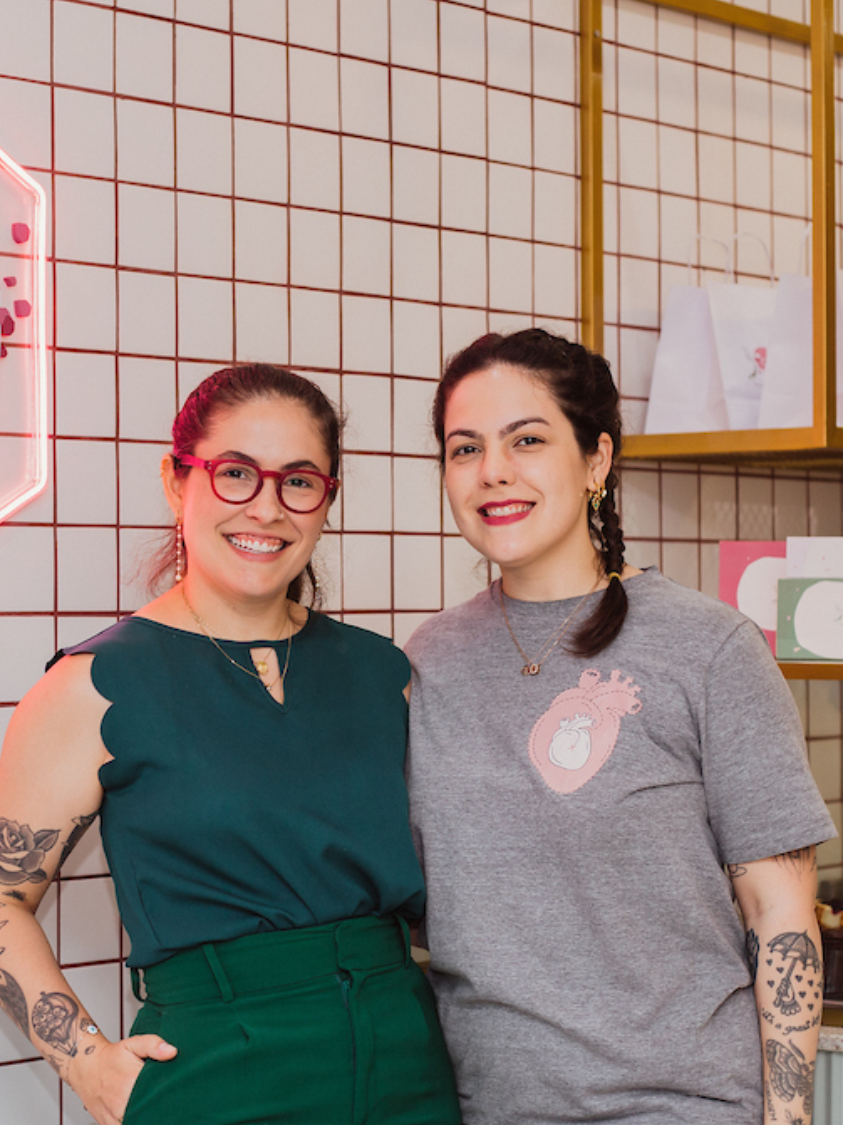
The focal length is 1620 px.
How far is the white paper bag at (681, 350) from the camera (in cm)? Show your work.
Edge pixels: (680, 285), (687, 432)
Actual size ≈ 26.8 cm
Apparent size = √((687 − 680)² + (432 − 285)²) = 147 px
Distance from the camera = focal length × actual size / apparent size = 1620 × 26.8 / 147 = 295.3 cm
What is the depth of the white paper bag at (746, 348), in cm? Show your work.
Edge pixels: (741, 285), (741, 429)
Actual size ≈ 25.9 cm
Apparent size = 429 − 285 = 144 px
Distance from the camera = focal length × actual size / apparent size = 1620 × 25.9 / 144 = 291.4 cm
